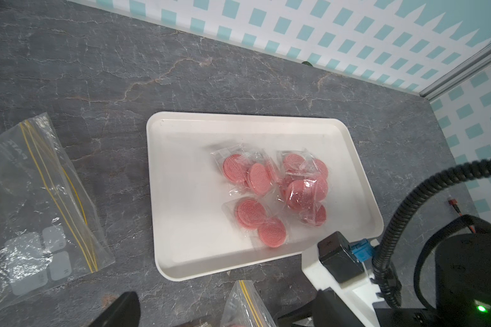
From the tips of the fingers, how far forward along the approach axis is the ziploc bag near x=10, y=236? Answer in a sentence.
The remaining forward travel before the fingers are even with the ziploc bag near x=10, y=236 is 13cm.
In the direction the gripper is pointing, how far off is the white tray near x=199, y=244? Answer in a sentence.
The forward distance from the fingertips along the tool axis to the white tray is 16cm.
Left or right of the claw is the white tray? Answer in a sentence.
Horizontally, the white tray is offset from the gripper to the left.
Q: lateral offset of the ziploc bag near x=10, y=236 from the end effector's fingertips. Answer in a sentence.
The left/right displacement of the ziploc bag near x=10, y=236 relative to the tool tip is 24cm to the left.
